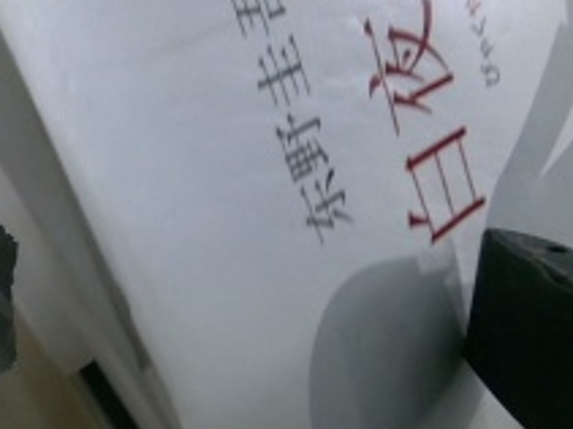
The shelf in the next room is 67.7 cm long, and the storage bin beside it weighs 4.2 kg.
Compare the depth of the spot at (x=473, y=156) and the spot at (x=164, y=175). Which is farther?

spot at (x=473, y=156)

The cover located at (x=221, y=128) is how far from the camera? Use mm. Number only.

76

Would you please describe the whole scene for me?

A close, slightly blurry view shows a white printed surface that looks like a book cover, tilted in the frame. Large red characters and smaller black ones run diagonally across its upper part. A dark gripper finger at the right appears to cast a soft shadow over the lower part.

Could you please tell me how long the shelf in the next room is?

67.7 cm

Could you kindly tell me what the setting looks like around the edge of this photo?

Indoors, with pale grey and brownish surfaces at the left

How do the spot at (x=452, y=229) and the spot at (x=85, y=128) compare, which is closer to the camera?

spot at (x=85, y=128)

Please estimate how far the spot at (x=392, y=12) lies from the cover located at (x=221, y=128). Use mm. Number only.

38

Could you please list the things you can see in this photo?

A white surface printed with red and black East Asian characters, and dark gripper parts at the left and right edges.

